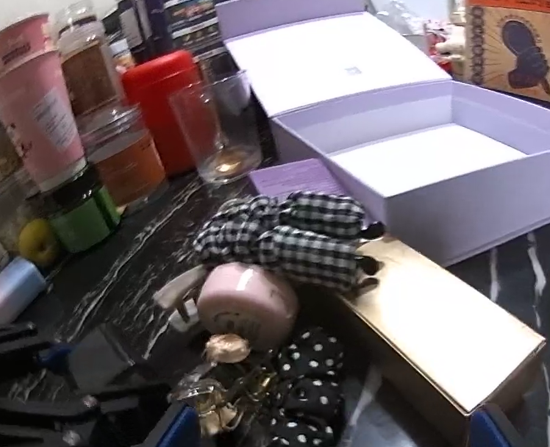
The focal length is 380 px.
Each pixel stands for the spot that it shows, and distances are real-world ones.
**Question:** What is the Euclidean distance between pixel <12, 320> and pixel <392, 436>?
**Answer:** 35.3 cm

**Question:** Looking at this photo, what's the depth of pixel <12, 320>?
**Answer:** 29.7 cm

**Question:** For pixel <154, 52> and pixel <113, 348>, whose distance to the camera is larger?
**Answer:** Pixel <154, 52>

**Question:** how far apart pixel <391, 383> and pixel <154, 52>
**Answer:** 44.3 cm

